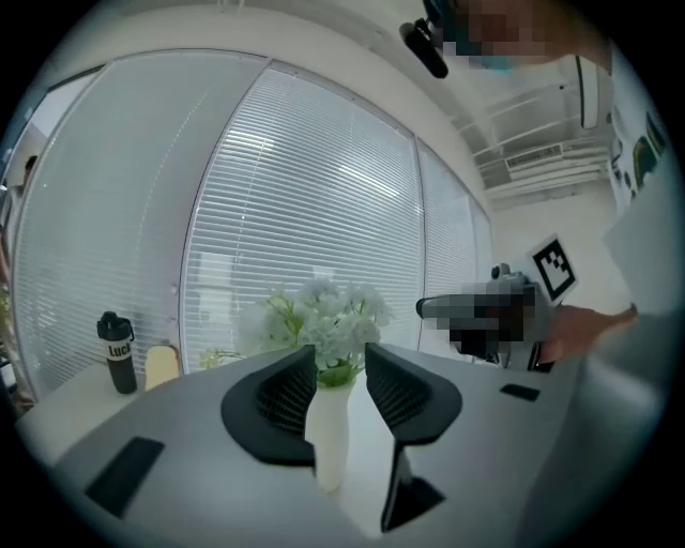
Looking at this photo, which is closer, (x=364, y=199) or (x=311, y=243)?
(x=311, y=243)

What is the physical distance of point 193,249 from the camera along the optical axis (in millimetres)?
378

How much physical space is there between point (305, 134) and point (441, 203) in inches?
40.08

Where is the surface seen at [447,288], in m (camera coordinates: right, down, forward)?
(0.760, 0.118, 1.032)

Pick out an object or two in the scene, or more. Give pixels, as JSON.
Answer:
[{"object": "vase", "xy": [330, 440]}]

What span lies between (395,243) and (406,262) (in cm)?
12.0

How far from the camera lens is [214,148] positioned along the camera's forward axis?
1.264 ft

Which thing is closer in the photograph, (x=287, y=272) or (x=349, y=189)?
(x=287, y=272)

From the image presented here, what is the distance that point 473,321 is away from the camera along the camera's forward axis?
0.14 metres

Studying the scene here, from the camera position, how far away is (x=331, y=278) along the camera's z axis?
60.4 centimetres

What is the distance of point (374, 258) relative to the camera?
0.70 metres

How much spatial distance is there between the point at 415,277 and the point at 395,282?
0.541 feet

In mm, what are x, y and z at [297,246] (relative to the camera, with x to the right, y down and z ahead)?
(-155, -88, 545)

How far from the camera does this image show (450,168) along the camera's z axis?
121.2 centimetres

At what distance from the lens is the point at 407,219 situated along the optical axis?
32.37 inches

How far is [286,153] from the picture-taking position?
1.705 ft

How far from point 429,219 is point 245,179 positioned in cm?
100.3

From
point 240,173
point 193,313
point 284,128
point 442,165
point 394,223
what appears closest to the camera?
point 193,313
